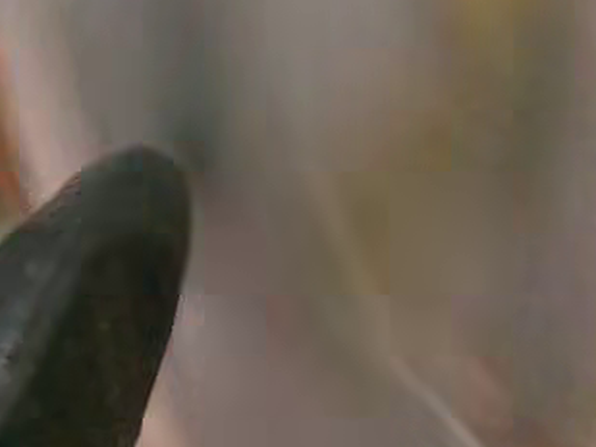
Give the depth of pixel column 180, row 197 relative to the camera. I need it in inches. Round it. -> Roughly 4 inches.
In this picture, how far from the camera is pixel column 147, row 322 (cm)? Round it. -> It's roughly 9 centimetres from the lens.
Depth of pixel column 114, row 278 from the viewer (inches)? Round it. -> Close to 3 inches.
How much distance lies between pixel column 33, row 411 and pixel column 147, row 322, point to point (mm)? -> Around 22 millimetres.
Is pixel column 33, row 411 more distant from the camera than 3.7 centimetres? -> yes
